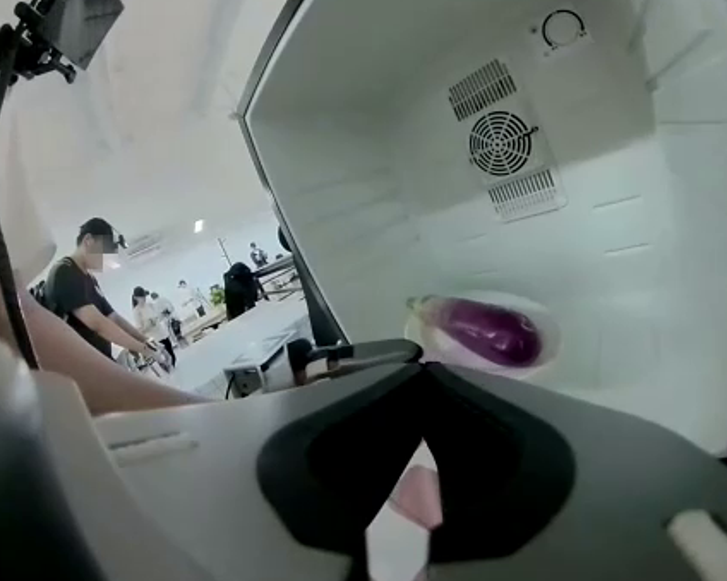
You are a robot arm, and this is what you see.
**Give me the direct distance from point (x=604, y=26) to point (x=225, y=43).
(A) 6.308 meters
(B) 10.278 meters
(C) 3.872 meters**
C

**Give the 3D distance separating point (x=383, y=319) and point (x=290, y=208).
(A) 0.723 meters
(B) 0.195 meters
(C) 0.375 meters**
B

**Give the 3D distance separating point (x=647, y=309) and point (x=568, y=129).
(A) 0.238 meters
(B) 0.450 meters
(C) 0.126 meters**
A

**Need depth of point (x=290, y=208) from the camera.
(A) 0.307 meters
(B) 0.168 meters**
A

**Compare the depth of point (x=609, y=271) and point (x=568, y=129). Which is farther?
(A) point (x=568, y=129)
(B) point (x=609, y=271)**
B

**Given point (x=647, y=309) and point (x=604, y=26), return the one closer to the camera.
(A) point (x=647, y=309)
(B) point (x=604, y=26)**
B

